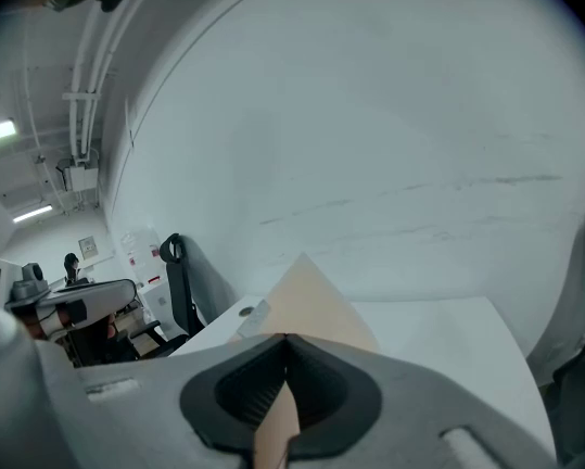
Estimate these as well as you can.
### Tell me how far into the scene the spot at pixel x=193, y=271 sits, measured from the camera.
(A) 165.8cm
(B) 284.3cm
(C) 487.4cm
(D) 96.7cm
(D)

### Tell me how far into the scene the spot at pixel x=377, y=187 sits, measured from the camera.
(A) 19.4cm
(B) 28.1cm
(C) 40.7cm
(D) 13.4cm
(C)

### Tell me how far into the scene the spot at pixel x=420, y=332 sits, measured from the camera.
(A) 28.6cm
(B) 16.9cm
(A)

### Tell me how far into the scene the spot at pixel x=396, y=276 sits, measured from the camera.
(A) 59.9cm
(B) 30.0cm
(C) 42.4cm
(C)

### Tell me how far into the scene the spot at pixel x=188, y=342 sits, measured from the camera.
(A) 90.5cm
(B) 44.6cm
(B)

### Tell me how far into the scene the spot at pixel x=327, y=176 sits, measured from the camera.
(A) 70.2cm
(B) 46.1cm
(B)

